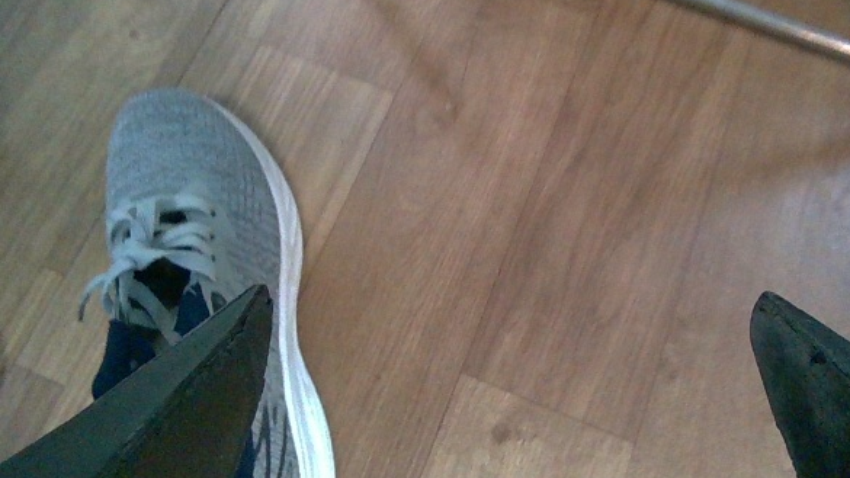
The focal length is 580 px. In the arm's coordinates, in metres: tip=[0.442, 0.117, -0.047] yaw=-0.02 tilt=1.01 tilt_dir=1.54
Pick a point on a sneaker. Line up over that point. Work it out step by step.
Sneaker: at (201, 207)
Where the gripper would land: (461, 430)
Offset right in the image ≈ -0.145 m
Offset up in the image ≈ 0.100 m
Image right, in the arm's axes = (cos(yaw), sin(yaw)) = (cos(-0.02), sin(-0.02)) = (1.000, -0.020)
Image up, in the arm's axes = (-sin(yaw), cos(yaw)) = (0.020, 1.000)
Move = offset right × image right + offset up × image up = -0.145 × (1.000, -0.020) + 0.100 × (0.020, 1.000) = (-0.143, 0.103) m
Target = tip + move = (0.442, 0.117) + (-0.143, 0.103) = (0.299, 0.220) m
Length of the move = √((-0.143)² + 0.103²) = 0.176 m
Lined up to begin with (within 0.02 m)? 0.176 ≥ 0.02, so no
